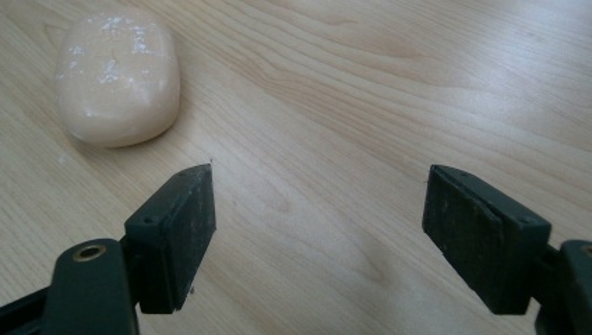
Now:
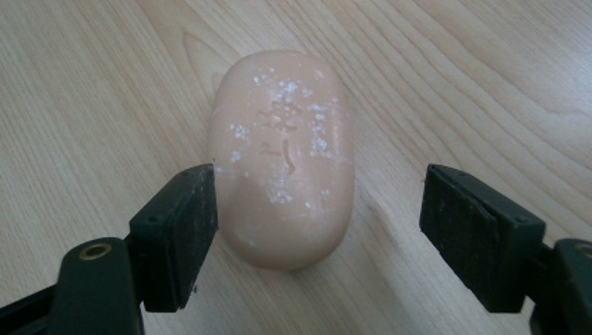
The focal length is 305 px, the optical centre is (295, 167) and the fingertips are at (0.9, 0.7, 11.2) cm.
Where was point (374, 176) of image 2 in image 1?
[206, 82]
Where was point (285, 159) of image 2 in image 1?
[111, 57]
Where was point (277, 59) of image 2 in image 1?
[107, 8]
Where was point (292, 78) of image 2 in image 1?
[117, 15]
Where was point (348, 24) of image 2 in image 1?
[179, 1]
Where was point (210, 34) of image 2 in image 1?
[67, 23]
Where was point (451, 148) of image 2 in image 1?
[264, 56]
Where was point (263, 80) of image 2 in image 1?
[94, 19]
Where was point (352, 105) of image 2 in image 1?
[186, 45]
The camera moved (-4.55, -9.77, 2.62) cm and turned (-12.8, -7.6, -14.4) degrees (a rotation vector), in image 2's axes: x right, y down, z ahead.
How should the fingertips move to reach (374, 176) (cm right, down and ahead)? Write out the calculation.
Match in image 1: (206, 82)
Lens distortion: small
Without the rotation = (206, 82) rotated by (12.8, 7.6, 14.4) degrees = (276, -10)
Disparity in y = -10 − 176 = -186 px
Pixels from centre = -10 − 167 = -177 px
Depth = (focal length × move down − pixels from centre × move ahead) / disparity = (305 × (-9.77) − (-177) × 2.62) / (-186) = (-2979.85 − (-463.74)) / (-186) = -2516.11 / (-186) = 13.5 cm
Right of the camera = (x − centre x) × depth / focal length = (374 − 295) × 13.5 / 305 = 3.5 cm
Down from the camera = (y − centre y) × depth / focal length = (176 − 167) × 13.5 / 305 = 0.4 cm
From the fingertips = (right, down, depth) − fingertips = (3.5, 0.4, 13.5) − (0.9, 0.7, 11.2) = (2.6, -0.3, 2.3) cm
Between the fingers? no
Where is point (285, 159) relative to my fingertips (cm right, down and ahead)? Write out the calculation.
Match in image 1: (111, 57)
Lens distortion: small
Without the rotation = (111, 57) rotated by (12.8, 7.6, 14.4) degrees = (186, -59)
Disparity in y = -59 − 159 = -218 px
Pixels from centre = -59 − 167 = -226 px
Depth = (focal length × move down − pixels from centre × move ahead) / disparity = (305 × (-9.77) − (-226) × 2.62) / (-218) = (-2979.85 − (-592.12)) / (-218) = -2387.73 / (-218) = 11.0 cm
Right of the camera = (x − centre x) × depth / focal length = (285 − 295) × 11.0 / 305 = -0.4 cm
Down from the camera = (y − centre y) × depth / focal length = (159 − 167) × 11.0 / 305 = -0.3 cm
From the fingertips = (right, down, depth) − fingertips = (-0.4, -0.3, 11.0) − (0.9, 0.7, 11.2) = (-1.3, -1.0, -0.2) cm
Between the fingers? yes
